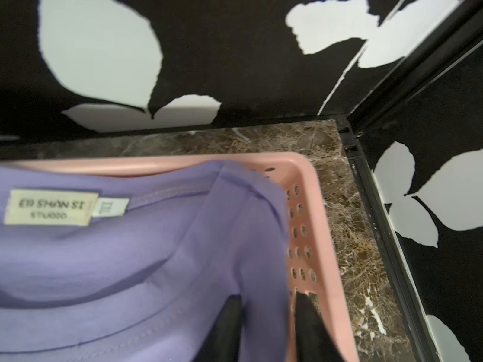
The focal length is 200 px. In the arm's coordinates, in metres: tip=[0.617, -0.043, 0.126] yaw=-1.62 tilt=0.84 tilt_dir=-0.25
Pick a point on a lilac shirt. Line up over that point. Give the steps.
Lilac shirt: pixel (108, 283)
Where the gripper would land: (241, 284)
Offset right in the picture ≈ -0.084 m
Offset up in the picture ≈ 0.005 m
Picture right, in the arm's axes = (cos(yaw), sin(yaw)) = (cos(-1.62), sin(-1.62)) = (-0.049, -0.999)
Picture up, in the arm's axes = (-sin(yaw), cos(yaw)) = (0.999, -0.049)
Move = offset right × picture right + offset up × picture up = -0.084 × (-0.049, -0.999) + 0.005 × (0.999, -0.049) = (0.009, 0.084) m
New position = tip + move = (0.617, -0.043) + (0.009, 0.084) = (0.626, 0.041) m
Distance to move = √(0.009² + 0.084²) = 0.084 m
Lined up before the move (within 0.02 m)? 0.084 ≥ 0.02, so no
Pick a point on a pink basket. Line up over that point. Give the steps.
Pink basket: pixel (313, 275)
Where the gripper would land: (241, 284)
Offset right in the picture ≈ 0.043 m
Offset up in the picture ≈ 0.009 m
Picture right, in the arm's axes = (cos(yaw), sin(yaw)) = (cos(-1.62), sin(-1.62)) = (-0.049, -0.999)
Picture up, in the arm's axes = (-sin(yaw), cos(yaw)) = (0.999, -0.049)
Move = offset right × picture right + offset up × picture up = 0.043 × (-0.049, -0.999) + 0.009 × (0.999, -0.049) = (0.007, -0.043) m
New position = tip + move = (0.617, -0.043) + (0.007, -0.043) = (0.624, -0.086) m
Distance to move = √(0.007² + (-0.043)²) = 0.044 m
Lined up before the move (within 0.02 m)? 0.044 ≥ 0.02, so no
